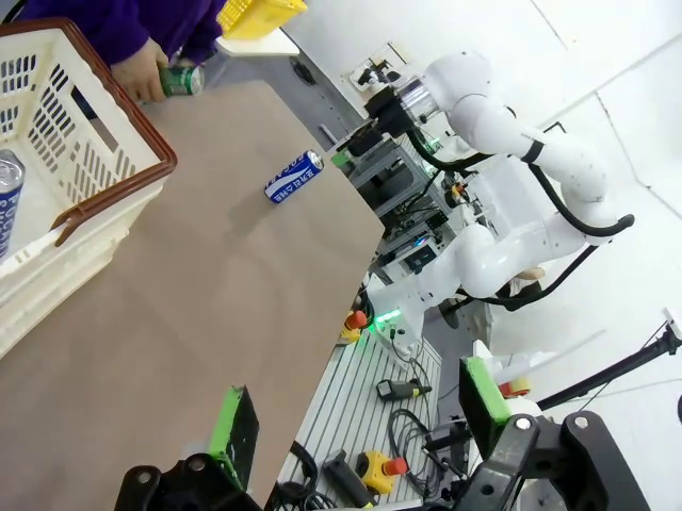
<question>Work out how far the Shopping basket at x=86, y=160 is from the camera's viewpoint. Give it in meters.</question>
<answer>approximately 0.350 m</answer>
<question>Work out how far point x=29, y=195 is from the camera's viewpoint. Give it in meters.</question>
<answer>approximately 0.351 m</answer>
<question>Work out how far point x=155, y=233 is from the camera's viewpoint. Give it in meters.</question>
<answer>approximately 0.488 m</answer>
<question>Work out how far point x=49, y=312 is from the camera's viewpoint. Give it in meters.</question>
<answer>approximately 0.320 m</answer>
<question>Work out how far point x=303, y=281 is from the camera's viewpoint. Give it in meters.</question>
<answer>approximately 0.684 m</answer>
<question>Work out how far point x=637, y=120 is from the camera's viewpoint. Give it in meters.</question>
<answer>approximately 2.790 m</answer>
